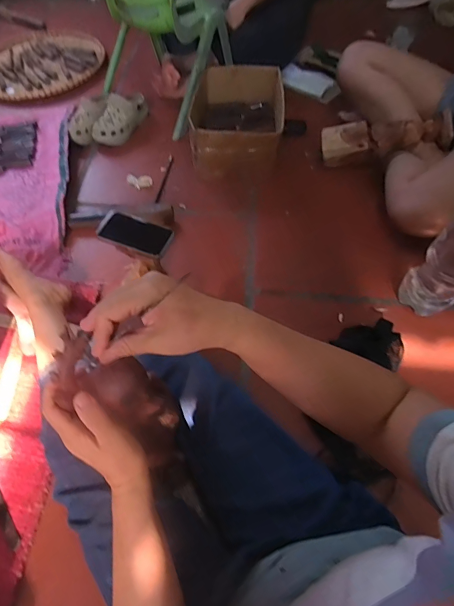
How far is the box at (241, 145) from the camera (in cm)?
108.1
